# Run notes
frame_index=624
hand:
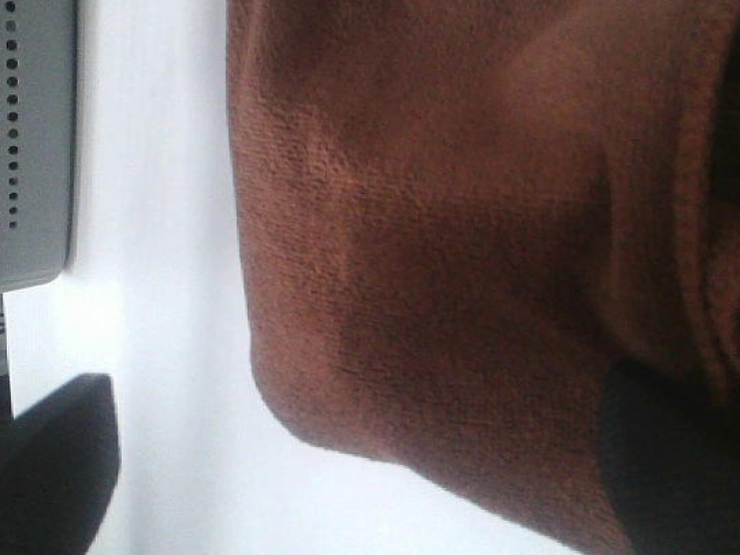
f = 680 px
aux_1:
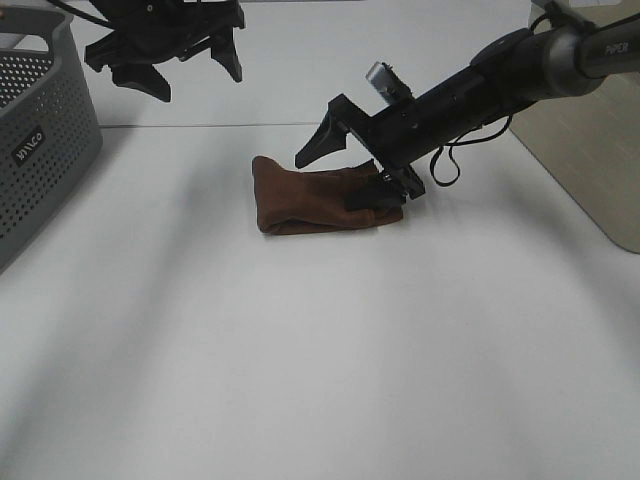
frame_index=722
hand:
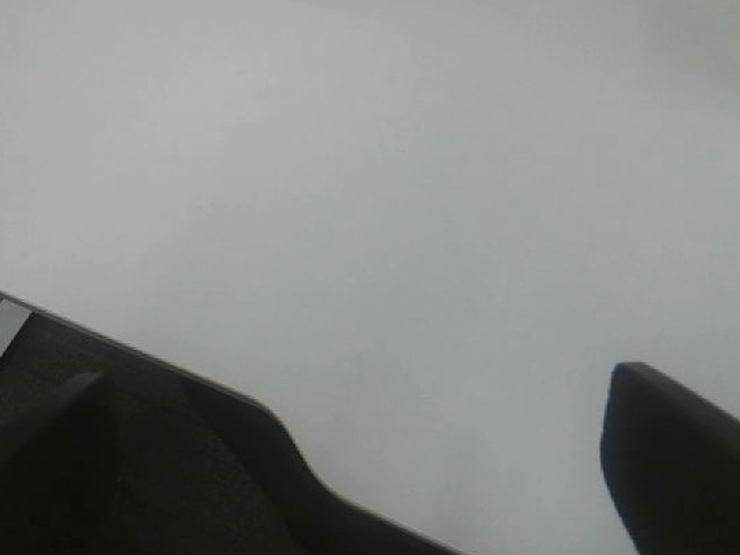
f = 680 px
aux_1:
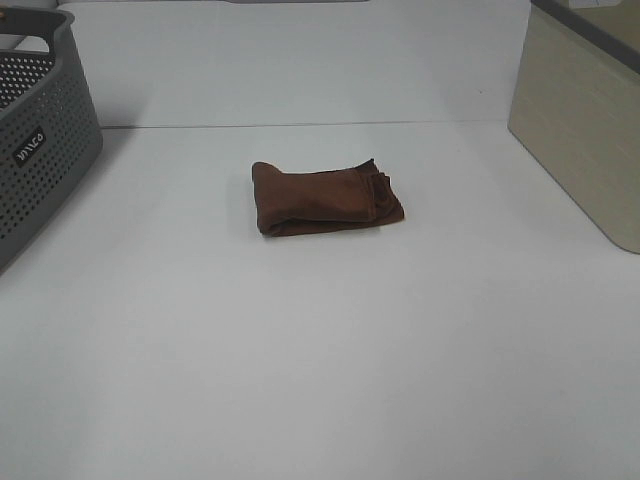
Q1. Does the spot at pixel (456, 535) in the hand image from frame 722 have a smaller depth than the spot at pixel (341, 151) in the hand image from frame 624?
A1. nope

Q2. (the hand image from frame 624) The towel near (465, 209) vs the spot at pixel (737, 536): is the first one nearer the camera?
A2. nope

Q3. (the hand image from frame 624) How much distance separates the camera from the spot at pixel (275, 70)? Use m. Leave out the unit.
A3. 0.16

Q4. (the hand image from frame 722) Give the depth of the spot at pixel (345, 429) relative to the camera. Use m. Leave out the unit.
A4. 0.34

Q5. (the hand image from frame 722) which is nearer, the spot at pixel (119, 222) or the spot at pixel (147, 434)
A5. spot at pixel (119, 222)

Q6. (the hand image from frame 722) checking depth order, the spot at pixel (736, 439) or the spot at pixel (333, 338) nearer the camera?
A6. spot at pixel (736, 439)

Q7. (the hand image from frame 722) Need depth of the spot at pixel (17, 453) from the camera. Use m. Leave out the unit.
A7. 0.09

